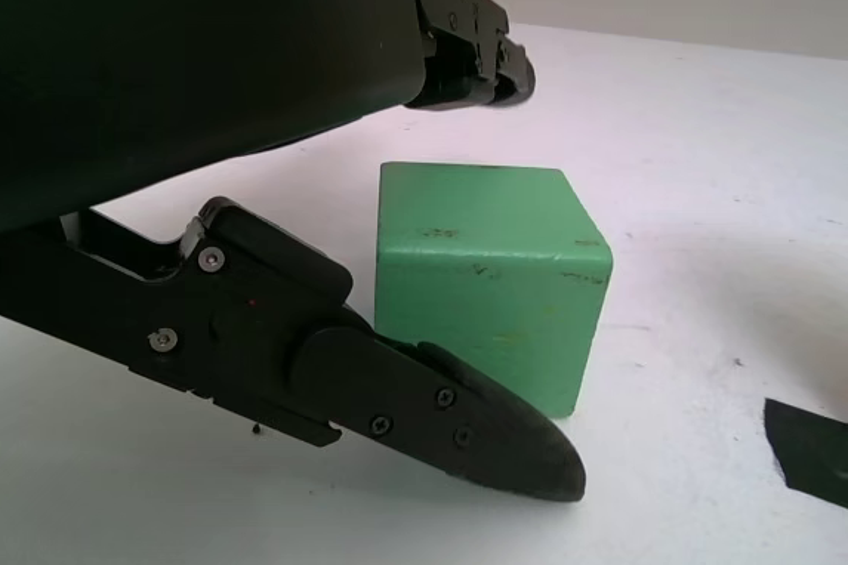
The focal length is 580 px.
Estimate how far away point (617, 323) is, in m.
0.18
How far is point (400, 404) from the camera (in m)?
0.10
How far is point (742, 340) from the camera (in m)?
0.17
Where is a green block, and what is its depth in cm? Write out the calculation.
Position in the image: (495, 261)
Edges: (377, 285), (603, 295)
Size in the image = sqrt((603 - 377)^2 + (295 - 285)^2) = 226 px
Physical size: about 4.8 cm
Depth = focal length * physical size / size in the image = 580 * 4.8 / 226 = 12.3 cm
